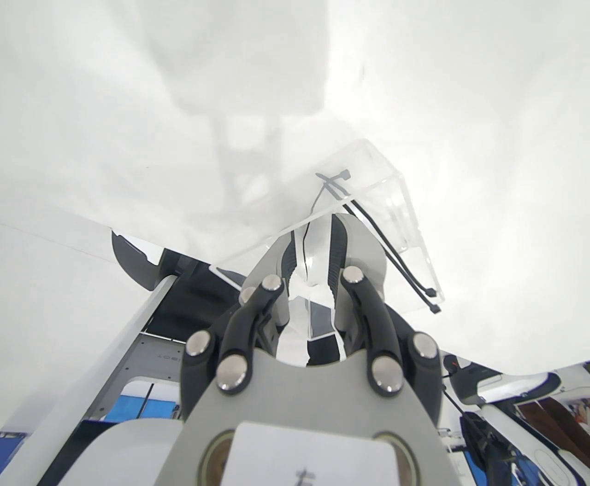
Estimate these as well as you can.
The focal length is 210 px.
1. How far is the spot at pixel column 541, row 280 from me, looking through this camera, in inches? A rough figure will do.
7 inches
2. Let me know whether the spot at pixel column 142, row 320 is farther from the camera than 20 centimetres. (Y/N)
Y
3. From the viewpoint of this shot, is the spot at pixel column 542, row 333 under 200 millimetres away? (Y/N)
N
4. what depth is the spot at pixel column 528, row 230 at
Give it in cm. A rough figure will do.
15 centimetres
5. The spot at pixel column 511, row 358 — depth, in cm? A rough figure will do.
30 centimetres
